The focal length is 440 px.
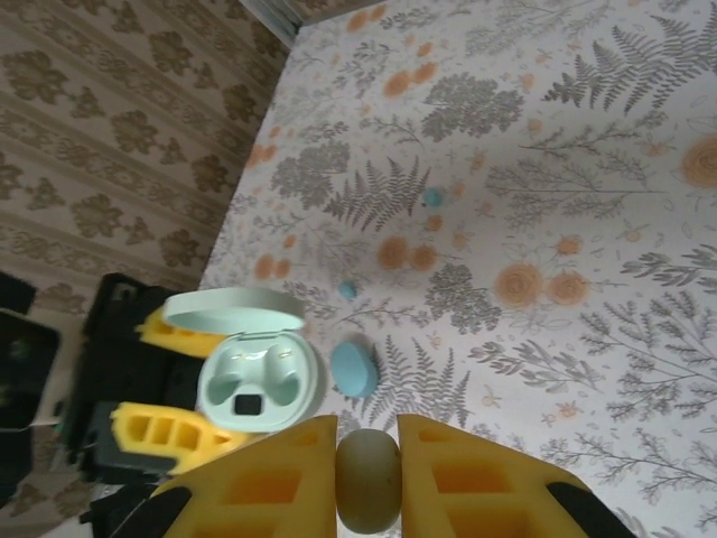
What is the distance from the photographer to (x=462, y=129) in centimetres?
48.5

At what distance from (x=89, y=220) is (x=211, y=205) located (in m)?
0.198

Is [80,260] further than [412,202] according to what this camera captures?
Yes

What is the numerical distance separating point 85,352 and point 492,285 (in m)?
0.322

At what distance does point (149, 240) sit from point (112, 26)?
1.040 ft

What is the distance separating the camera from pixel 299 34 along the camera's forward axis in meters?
0.772

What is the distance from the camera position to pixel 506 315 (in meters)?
0.388

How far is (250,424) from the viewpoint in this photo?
6.76 inches

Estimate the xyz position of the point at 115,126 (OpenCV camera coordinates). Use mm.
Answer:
(-369, -214, 650)

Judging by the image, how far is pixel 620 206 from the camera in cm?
35.9

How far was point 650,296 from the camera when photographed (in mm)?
326

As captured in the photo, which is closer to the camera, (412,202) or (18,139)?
(412,202)

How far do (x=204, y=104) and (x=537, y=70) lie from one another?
544 mm

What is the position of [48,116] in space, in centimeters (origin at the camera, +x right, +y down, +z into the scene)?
(-42.6, -20.8, 58.9)

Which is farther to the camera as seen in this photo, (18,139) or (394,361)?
(18,139)

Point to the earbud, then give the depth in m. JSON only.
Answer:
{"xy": [368, 480], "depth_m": 0.078}

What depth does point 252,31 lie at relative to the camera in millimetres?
789

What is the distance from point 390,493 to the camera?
79 millimetres
